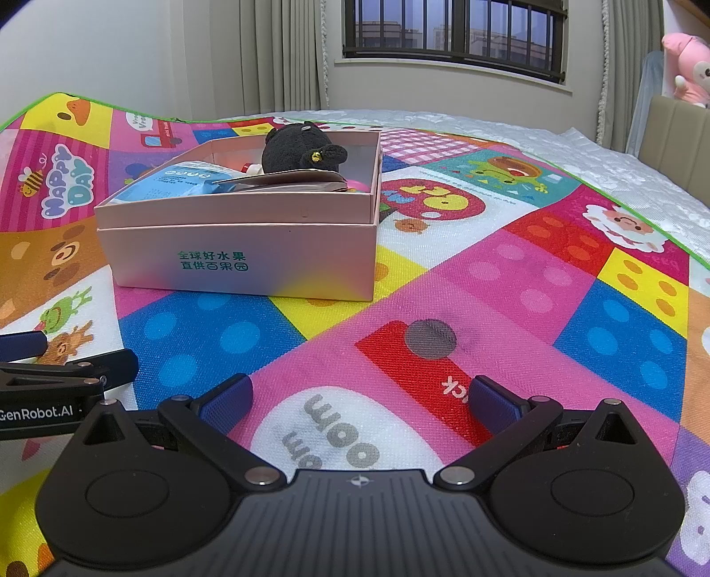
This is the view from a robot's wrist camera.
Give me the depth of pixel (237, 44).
145 centimeters.
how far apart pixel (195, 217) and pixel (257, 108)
201 centimeters.
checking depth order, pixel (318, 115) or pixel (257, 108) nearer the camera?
Pixel (318, 115).
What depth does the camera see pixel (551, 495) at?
4 centimeters.
